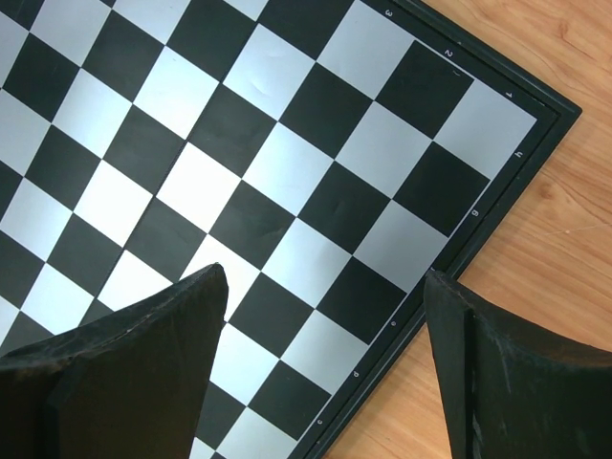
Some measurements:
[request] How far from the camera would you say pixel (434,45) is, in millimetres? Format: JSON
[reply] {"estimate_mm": 194}
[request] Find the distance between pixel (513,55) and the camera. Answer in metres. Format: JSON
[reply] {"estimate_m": 0.205}
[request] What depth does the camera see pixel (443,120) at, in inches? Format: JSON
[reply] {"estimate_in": 7.8}
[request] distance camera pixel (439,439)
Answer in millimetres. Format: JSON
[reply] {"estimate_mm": 236}
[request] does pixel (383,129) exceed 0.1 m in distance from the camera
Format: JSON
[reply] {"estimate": true}
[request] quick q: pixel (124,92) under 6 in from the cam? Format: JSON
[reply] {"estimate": false}
